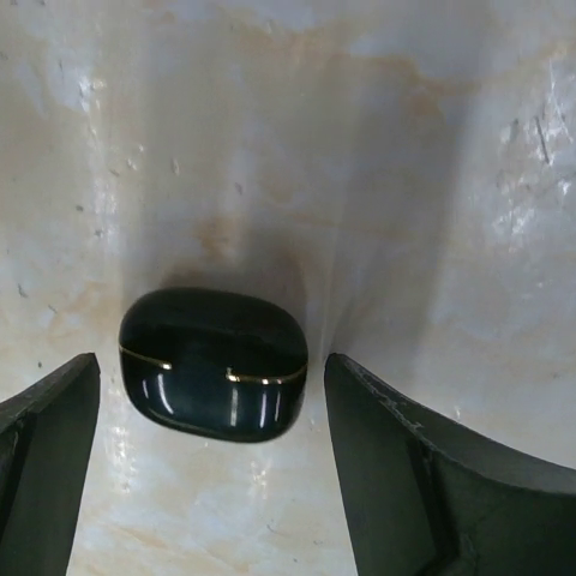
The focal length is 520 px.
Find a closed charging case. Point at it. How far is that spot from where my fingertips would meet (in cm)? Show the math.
Where the fingertips would meet: at (212, 363), depth ≈ 14.9 cm
Closed charging case: at (213, 364), depth ≈ 13.5 cm
Forward = object depth - fingertip depth = 13.5 - 14.9 = -1.4 cm
Right of the fingertips ≈ 0.1 cm
Down from the fingertips ≈ -0.2 cm
Straight-line distance = √(forward² + right² + down²) = √((-1.4)² + 0.1² + (-0.2)²) = 1.4 cm
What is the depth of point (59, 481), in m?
0.109
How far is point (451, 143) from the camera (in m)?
0.116
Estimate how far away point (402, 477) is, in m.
0.088
